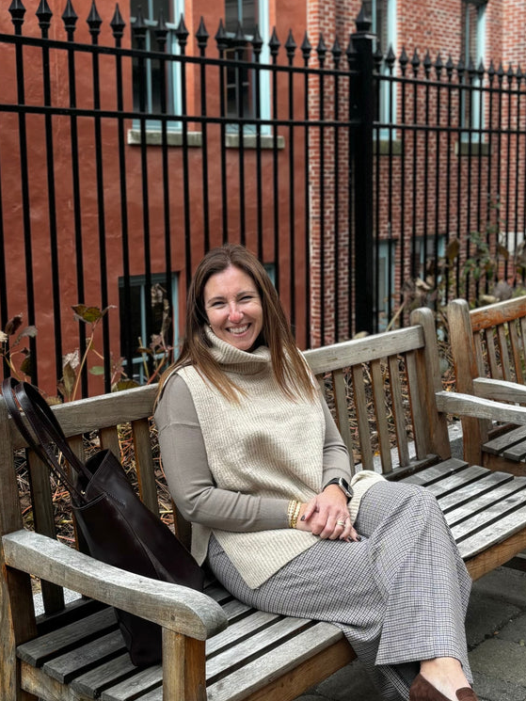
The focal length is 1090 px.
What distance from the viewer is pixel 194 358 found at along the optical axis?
3165 millimetres

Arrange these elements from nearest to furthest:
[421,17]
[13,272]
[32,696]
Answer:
[32,696] < [13,272] < [421,17]

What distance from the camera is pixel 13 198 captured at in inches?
363

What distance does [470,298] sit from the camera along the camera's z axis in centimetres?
806

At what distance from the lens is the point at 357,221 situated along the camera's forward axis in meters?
6.23

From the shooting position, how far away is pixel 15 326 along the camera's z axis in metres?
4.34

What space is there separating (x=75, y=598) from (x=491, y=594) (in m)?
1.78

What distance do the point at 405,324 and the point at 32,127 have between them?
4029mm

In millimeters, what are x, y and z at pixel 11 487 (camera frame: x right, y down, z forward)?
(-648, 355, 2792)

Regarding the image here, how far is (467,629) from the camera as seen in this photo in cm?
401

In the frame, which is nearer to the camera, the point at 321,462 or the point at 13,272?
the point at 321,462

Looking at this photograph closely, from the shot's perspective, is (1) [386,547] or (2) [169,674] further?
(1) [386,547]

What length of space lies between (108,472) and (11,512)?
0.94 feet

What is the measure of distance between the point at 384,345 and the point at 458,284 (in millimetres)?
3756

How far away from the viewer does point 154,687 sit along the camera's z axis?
2.51 meters

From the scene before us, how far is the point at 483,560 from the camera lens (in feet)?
11.4

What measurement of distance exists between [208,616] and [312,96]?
12.7 m

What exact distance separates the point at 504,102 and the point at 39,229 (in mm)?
9626

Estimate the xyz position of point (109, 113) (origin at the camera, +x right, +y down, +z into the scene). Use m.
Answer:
(-0.63, -0.97, 4.57)

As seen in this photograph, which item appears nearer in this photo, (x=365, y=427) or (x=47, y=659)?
(x=47, y=659)

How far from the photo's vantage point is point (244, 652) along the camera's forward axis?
2717mm

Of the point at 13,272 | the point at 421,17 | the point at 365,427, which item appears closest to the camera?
the point at 365,427

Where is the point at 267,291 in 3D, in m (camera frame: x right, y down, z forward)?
(0.01, -0.17, 3.25)
